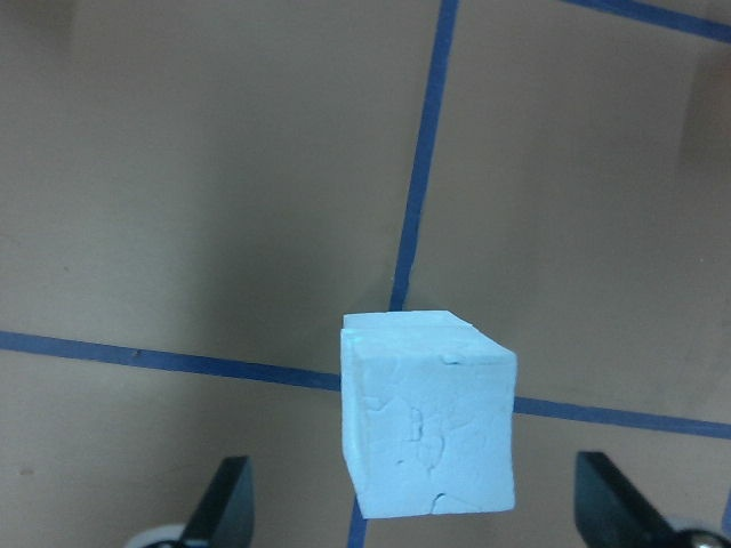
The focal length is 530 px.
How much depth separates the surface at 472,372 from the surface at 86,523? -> by 4.0 inches
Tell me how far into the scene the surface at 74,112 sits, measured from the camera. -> Approximately 10.7 inches.
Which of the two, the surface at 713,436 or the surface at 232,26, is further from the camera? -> Looks like the surface at 713,436.
